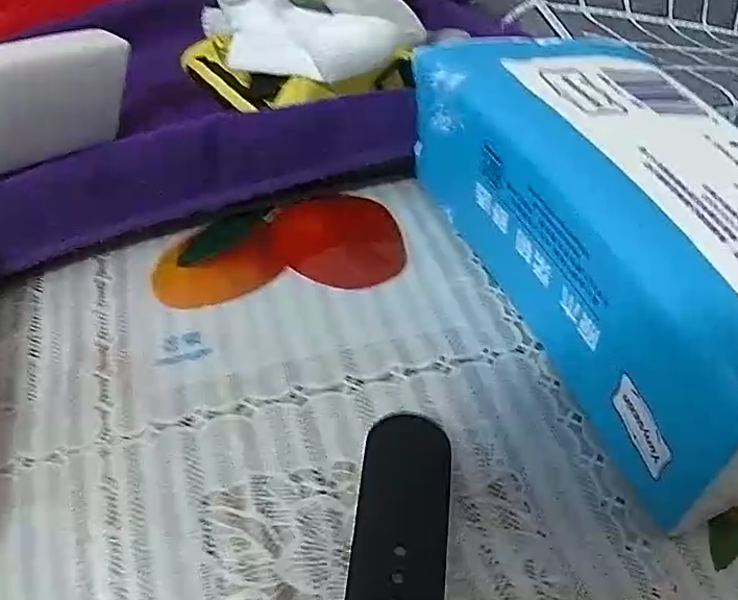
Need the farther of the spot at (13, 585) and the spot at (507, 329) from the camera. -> spot at (507, 329)
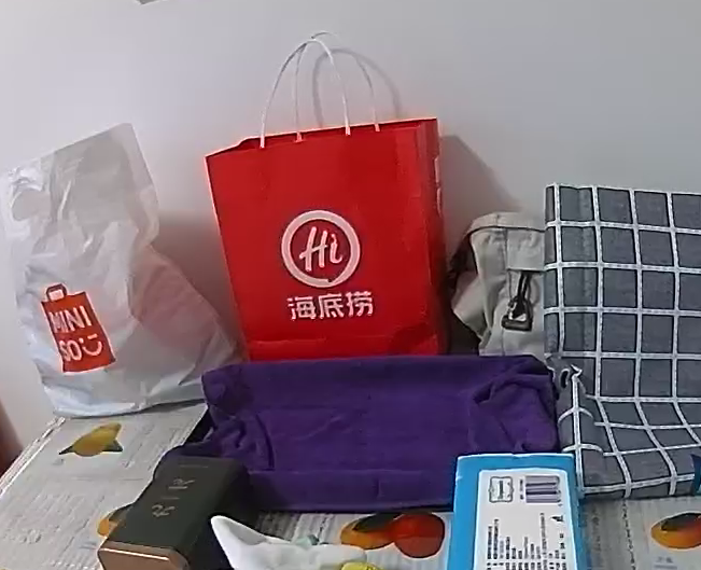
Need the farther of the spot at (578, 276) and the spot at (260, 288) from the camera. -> spot at (260, 288)
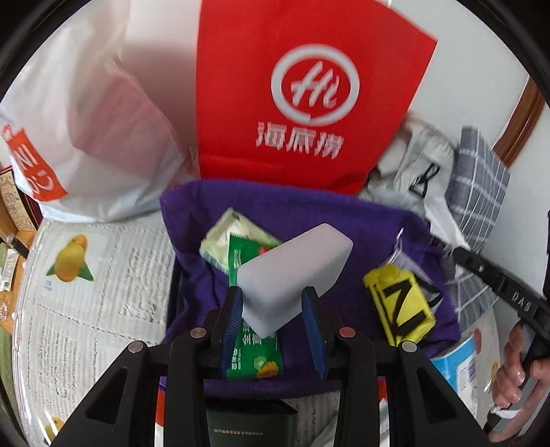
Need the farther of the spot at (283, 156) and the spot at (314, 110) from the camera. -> spot at (283, 156)
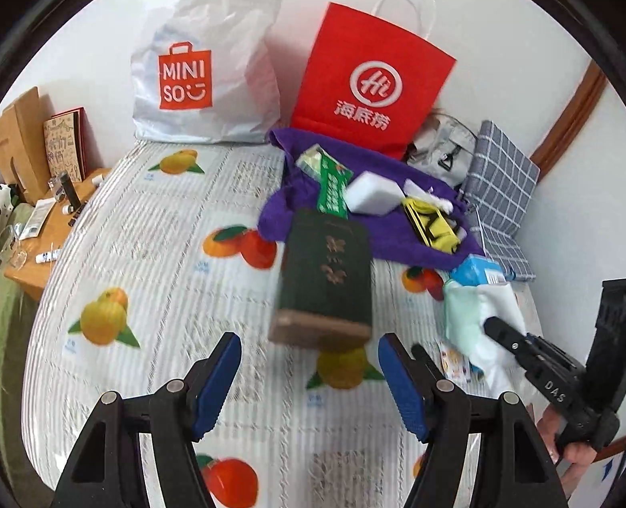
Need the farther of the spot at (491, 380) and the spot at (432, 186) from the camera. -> spot at (432, 186)
